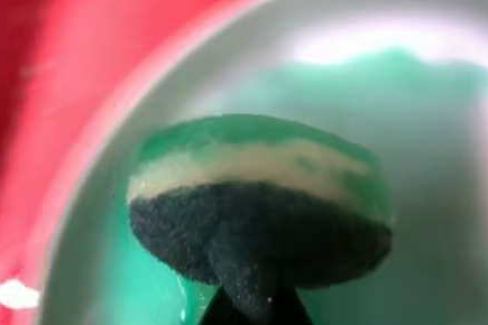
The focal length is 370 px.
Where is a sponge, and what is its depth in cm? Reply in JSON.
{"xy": [259, 209], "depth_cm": 8.2}
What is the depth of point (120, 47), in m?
0.086
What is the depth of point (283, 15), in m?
0.088
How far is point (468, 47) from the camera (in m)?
0.097
